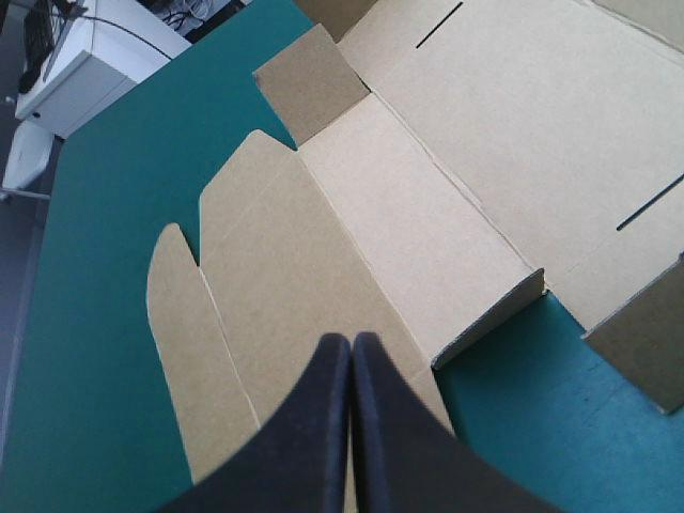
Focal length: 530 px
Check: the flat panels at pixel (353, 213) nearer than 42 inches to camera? Yes
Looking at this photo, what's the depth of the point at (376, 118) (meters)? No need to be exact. 0.52 meters
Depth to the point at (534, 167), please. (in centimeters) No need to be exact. 41 centimeters
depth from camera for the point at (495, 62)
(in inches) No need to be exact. 18 inches
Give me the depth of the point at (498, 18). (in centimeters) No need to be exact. 48 centimeters
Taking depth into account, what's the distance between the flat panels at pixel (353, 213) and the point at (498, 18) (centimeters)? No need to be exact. 22 centimeters
